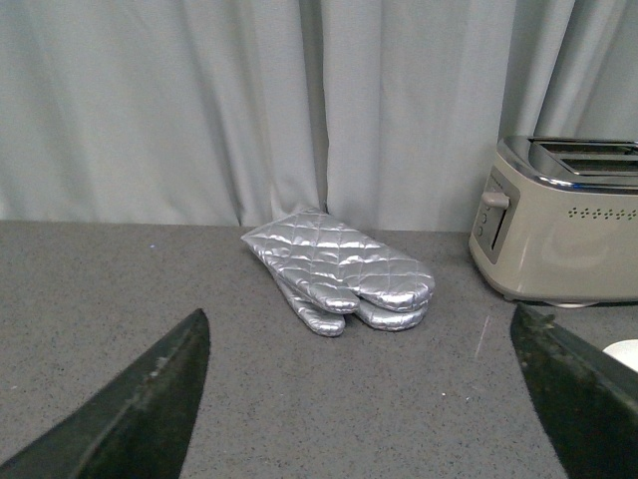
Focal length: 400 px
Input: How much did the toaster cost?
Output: The photo can't tell me that.
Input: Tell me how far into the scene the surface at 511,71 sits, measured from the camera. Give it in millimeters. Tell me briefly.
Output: About 564 mm.
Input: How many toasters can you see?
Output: There is one toaster in view.
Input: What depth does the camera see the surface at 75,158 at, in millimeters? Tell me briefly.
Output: Roughly 625 mm.
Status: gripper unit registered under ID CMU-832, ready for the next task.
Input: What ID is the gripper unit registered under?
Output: CMU-832
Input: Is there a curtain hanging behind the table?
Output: Yes, there is.
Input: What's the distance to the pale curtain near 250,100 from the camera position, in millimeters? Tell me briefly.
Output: Roughly 584 mm.
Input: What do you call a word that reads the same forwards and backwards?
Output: A word like that is called a palindrome.
